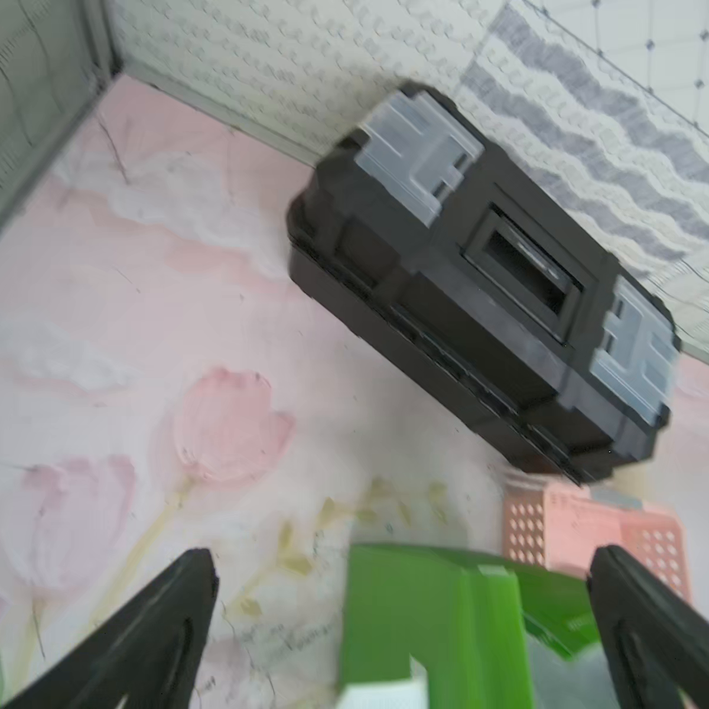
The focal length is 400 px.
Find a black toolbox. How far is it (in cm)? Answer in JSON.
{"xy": [439, 252], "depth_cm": 34.6}
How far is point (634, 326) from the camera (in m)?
0.409
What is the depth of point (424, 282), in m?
0.350
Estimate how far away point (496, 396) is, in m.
0.411
